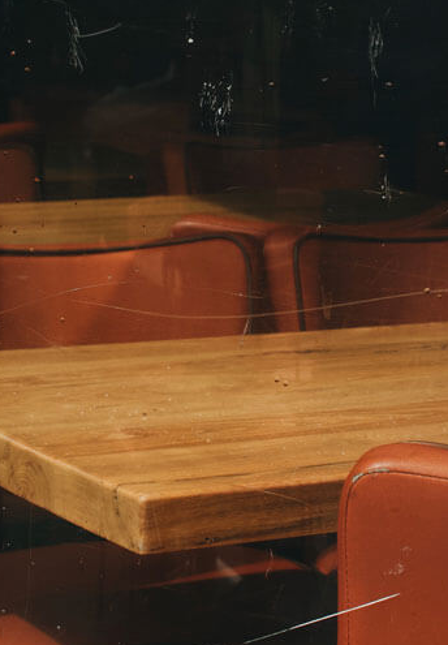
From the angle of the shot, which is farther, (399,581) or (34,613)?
(34,613)

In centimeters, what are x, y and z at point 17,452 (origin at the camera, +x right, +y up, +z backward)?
(-16, -10, -118)

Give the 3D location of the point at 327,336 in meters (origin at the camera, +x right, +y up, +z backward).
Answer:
(0.07, -0.01, -1.07)

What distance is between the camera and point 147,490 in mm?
1047

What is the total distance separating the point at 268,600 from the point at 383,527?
20 cm

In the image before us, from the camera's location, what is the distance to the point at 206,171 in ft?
3.75

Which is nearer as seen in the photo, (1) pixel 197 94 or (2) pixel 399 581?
(2) pixel 399 581

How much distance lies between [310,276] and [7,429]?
1.01ft

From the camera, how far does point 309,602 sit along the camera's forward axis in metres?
1.03

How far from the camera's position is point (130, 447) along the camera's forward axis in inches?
45.0

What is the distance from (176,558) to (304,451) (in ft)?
0.45

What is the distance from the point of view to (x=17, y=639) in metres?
1.34

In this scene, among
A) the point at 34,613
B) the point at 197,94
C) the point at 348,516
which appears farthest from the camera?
the point at 34,613

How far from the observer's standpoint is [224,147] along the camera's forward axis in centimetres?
111

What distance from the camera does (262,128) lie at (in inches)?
41.6

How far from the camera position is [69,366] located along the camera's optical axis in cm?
129

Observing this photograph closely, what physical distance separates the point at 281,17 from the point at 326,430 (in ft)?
0.92

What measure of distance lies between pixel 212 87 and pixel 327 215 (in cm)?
15

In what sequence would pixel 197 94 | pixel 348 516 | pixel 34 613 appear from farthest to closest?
pixel 34 613, pixel 197 94, pixel 348 516

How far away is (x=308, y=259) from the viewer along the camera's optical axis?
1.04 m

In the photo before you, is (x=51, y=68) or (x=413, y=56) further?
(x=51, y=68)

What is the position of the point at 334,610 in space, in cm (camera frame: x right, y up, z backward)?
(7, -18, -100)

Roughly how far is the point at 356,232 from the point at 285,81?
4.4 inches
